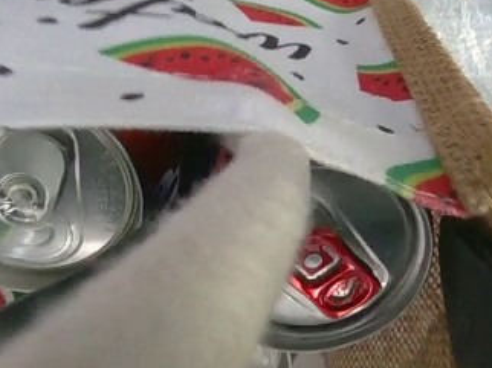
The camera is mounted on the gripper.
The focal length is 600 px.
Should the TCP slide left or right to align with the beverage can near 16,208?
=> Left.
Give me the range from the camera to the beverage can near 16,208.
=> Approx. 13.2 centimeters.
